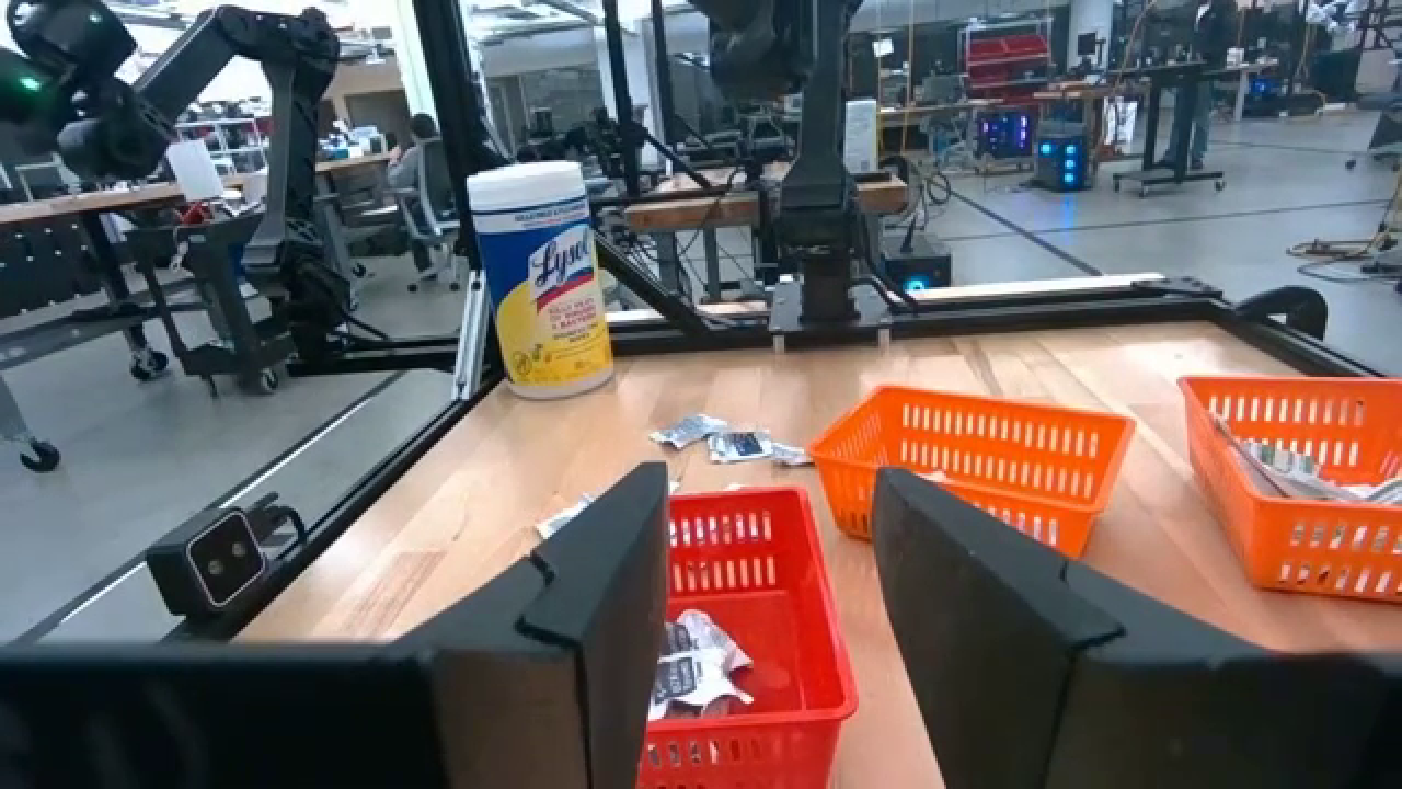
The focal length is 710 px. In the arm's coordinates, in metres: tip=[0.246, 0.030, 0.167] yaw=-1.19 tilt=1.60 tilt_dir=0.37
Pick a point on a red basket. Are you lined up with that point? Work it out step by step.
Red basket: at (748, 573)
Going straight down, the gripper lands: below the image
Gap right in the image ~ -0.001 m
Gap up in the image ~ 0.245 m
Image right, in the arm's axes = (cos(yaw), sin(yaw)) = (cos(-1.19), sin(-1.19)) = (0.372, -0.928)
Image up, in the arm's axes = (-sin(yaw), cos(yaw)) = (0.928, 0.372)
Move = gap right * image right + gap up * image up = -0.001 * (0.372, -0.928) + 0.245 * (0.928, 0.372) = (0.227, 0.092) m
Target = tip + move = (0.246, 0.030) + (0.227, 0.092) = (0.473, 0.122) m
Length of the move = sqrt(0.227**2 + 0.092**2) = 0.245 m
Lined up (within 0.02 m)? 0.245 >= 0.02, so no
